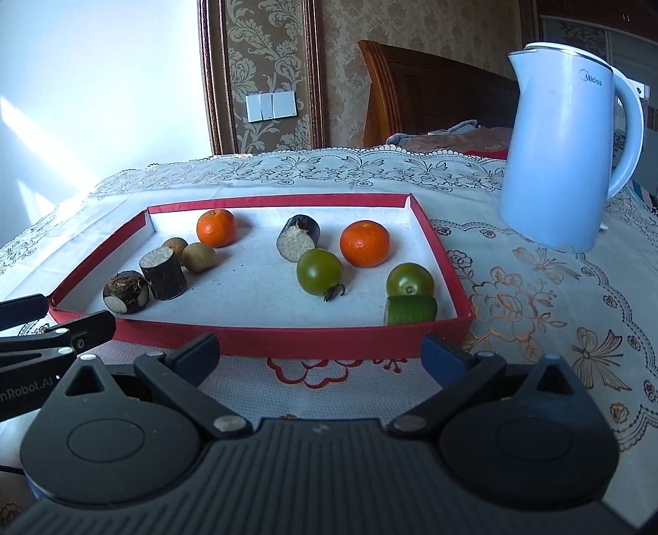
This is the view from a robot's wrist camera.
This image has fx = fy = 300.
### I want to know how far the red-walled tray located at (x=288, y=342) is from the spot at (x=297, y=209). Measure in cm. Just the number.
18.4

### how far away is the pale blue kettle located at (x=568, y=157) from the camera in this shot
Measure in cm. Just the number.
23.0

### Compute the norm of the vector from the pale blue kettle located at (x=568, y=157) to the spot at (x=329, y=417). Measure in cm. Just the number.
33.1

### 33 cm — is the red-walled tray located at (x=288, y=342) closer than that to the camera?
yes

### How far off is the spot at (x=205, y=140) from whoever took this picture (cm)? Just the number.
85.7

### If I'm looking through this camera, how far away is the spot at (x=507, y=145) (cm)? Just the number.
121.9

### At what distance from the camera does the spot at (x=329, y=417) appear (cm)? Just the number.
14.8

